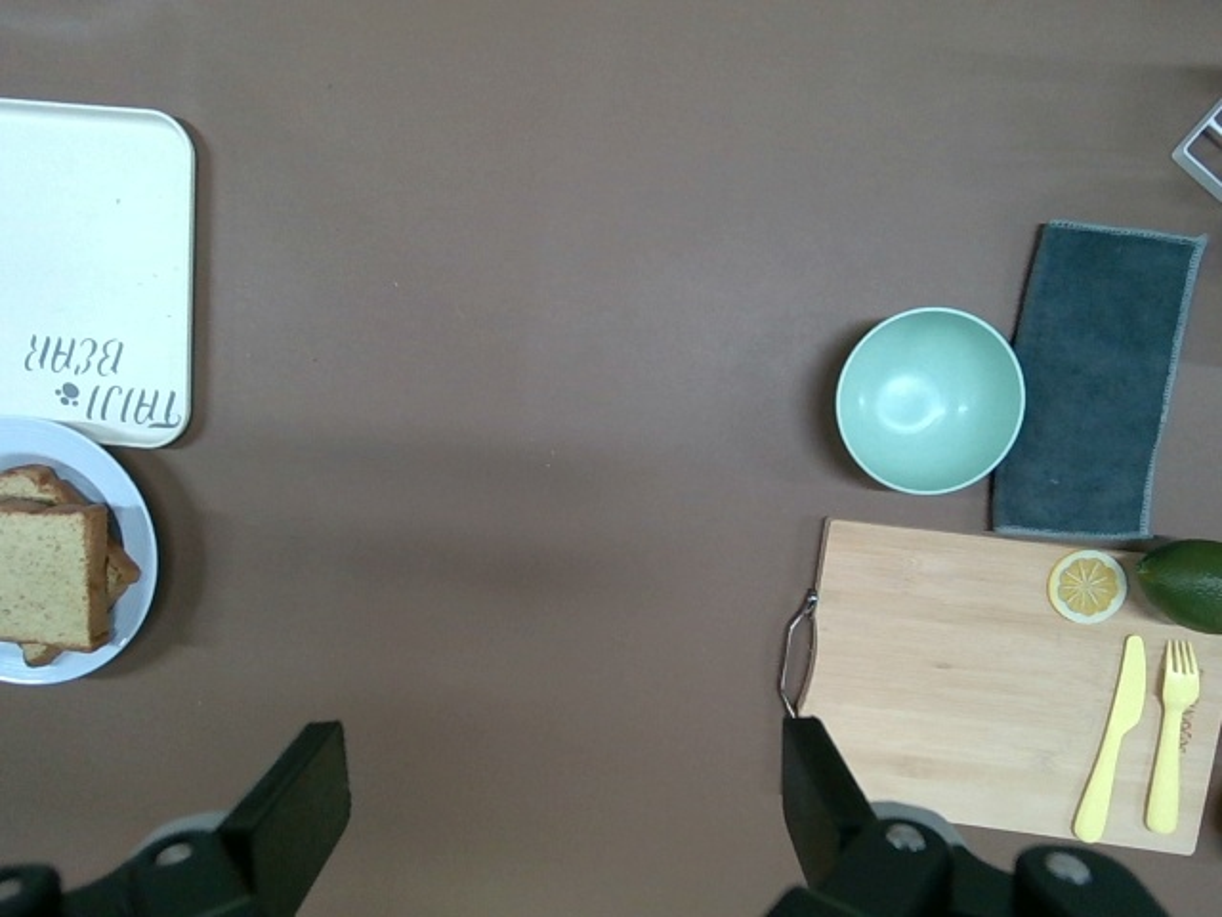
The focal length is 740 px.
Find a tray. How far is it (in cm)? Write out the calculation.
Pixel: (96, 180)
Edges: (97, 107), (97, 440)
Size in pixels = 440 - 107 = 333 px
Physical size ≈ 26.5 cm
Distance from the camera = focal length * physical size / size in pixels = 740 * 26.5 / 333 = 58.9 cm
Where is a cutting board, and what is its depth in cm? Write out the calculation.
Pixel: (961, 698)
Edges: (993, 828), (1033, 543)
Size in pixels = sqrt((1033 - 993)^2 + (828 - 543)^2) = 288 px
Physical size ≈ 23.5 cm
Distance from the camera = focal length * physical size / size in pixels = 740 * 23.5 / 288 = 60.4 cm
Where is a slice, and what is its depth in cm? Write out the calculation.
Pixel: (1089, 587)
Edges: (1049, 586), (1125, 586)
Size in pixels = 1125 - 1049 = 76 px
Physical size ≈ 5.8 cm
Distance from the camera = focal length * physical size / size in pixels = 740 * 5.8 / 76 = 56.5 cm
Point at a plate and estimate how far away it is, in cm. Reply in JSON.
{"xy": [31, 440], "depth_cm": 58.3}
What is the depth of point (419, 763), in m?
0.625
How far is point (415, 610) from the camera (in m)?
0.612
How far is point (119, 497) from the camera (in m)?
0.583
